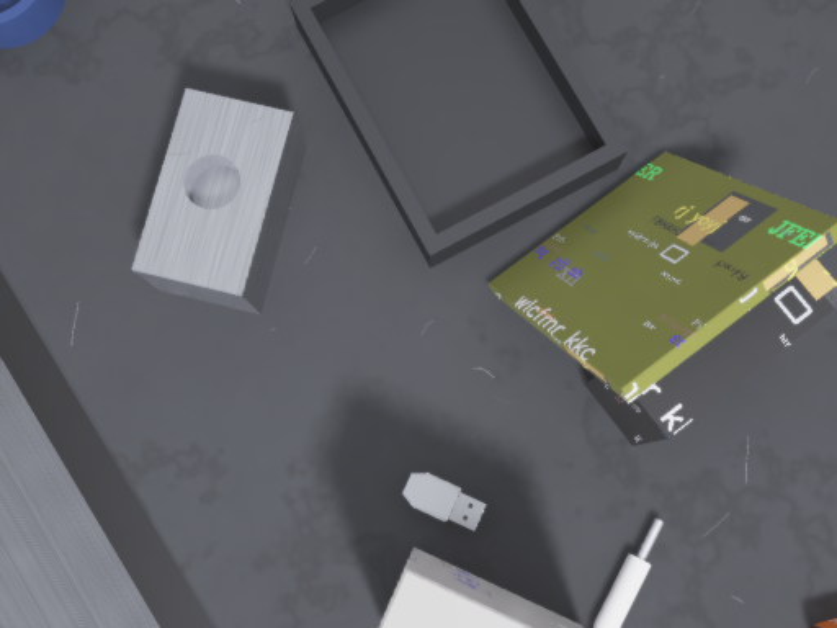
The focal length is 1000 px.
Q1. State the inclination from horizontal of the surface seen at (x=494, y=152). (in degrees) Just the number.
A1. 0

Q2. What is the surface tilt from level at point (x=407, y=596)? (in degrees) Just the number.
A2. 1

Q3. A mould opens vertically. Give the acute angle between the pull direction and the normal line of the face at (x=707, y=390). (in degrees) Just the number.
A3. 0

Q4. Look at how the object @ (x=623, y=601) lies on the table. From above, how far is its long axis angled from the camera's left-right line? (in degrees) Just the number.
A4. 61

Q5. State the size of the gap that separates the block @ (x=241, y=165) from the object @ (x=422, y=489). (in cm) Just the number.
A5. 9.4

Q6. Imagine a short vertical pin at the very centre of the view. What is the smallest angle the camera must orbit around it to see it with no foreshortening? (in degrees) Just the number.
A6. 80

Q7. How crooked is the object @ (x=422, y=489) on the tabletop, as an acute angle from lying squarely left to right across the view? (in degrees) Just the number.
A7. 25

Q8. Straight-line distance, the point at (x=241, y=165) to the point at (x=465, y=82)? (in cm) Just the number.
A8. 10.9

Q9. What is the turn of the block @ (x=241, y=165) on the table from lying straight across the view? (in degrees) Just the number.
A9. 76

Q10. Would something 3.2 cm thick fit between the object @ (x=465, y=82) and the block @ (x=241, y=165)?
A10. no

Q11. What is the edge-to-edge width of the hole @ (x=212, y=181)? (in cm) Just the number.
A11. 2.3

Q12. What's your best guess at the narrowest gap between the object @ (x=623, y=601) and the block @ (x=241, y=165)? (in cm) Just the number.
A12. 18.2

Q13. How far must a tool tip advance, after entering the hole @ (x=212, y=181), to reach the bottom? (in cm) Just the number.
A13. 1.4

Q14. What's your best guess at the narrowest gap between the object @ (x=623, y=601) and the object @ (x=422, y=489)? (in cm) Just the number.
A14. 5.9

